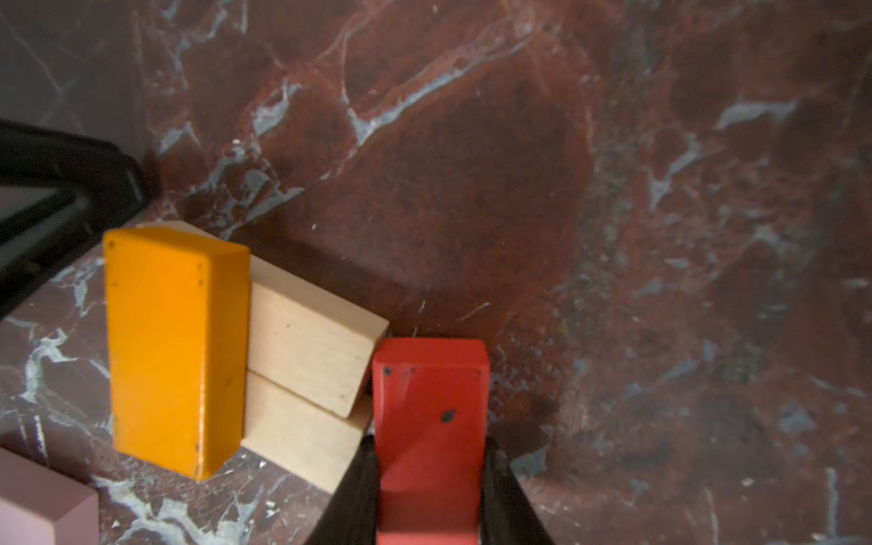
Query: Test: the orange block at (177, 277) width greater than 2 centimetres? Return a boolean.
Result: True
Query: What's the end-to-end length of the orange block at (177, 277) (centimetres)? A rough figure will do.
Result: Approximately 6 centimetres
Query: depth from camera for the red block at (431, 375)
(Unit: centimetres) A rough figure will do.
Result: Approximately 8 centimetres
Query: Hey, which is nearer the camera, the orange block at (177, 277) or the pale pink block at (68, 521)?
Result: The orange block
